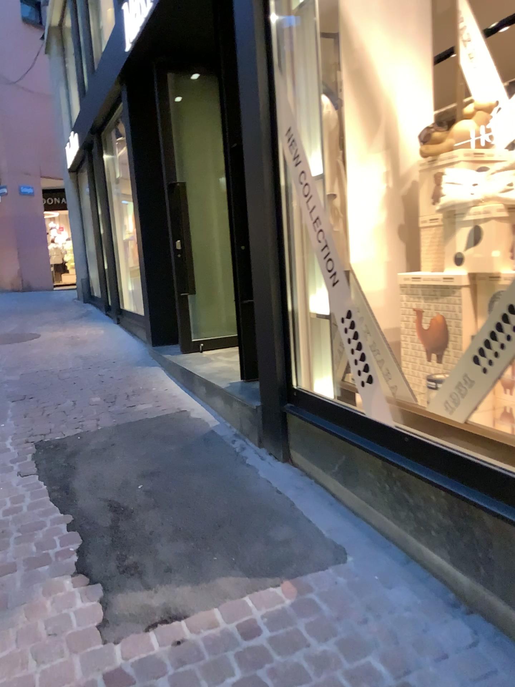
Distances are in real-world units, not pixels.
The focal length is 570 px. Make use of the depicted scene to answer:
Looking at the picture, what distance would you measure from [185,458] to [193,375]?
1260 millimetres

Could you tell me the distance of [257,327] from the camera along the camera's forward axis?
120 inches

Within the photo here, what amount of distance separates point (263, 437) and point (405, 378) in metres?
0.85

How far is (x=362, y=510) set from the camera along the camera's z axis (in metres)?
2.41

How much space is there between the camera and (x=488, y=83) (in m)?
2.86

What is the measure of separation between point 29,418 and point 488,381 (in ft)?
10.3

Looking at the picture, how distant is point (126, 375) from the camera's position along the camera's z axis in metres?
4.94

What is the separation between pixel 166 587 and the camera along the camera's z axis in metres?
2.03

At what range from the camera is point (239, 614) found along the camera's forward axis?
6.12 feet

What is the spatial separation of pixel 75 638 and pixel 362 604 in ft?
3.06

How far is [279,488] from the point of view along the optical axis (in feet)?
9.01

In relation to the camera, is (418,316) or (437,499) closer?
(437,499)

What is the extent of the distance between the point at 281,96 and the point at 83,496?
2.18m

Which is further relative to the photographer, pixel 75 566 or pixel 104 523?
pixel 104 523

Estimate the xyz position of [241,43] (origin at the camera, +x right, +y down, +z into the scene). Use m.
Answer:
(-0.08, -1.61, 3.11)

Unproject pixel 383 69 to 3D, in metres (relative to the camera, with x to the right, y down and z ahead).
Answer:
(0.70, -1.46, 3.10)

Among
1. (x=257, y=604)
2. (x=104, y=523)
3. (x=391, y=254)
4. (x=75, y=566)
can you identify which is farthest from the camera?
(x=391, y=254)

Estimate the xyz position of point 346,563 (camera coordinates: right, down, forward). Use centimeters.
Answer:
(33, 85, 211)

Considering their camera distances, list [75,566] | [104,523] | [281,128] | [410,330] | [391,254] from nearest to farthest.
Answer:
[75,566] → [104,523] → [281,128] → [410,330] → [391,254]

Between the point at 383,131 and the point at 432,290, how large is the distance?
987mm

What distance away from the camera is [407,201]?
3.15 metres

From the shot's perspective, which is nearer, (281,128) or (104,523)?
(104,523)

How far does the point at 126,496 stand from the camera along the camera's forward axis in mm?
2752
